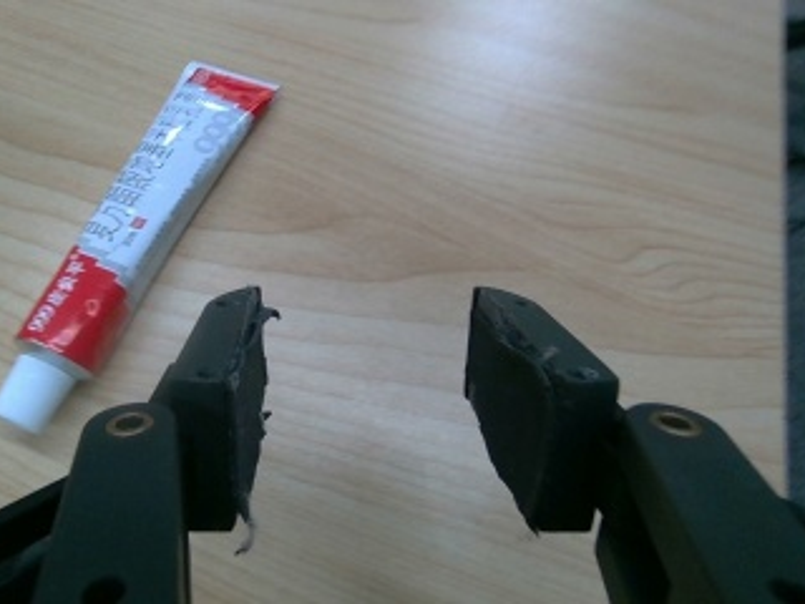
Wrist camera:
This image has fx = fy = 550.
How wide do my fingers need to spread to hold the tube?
0.9 inches
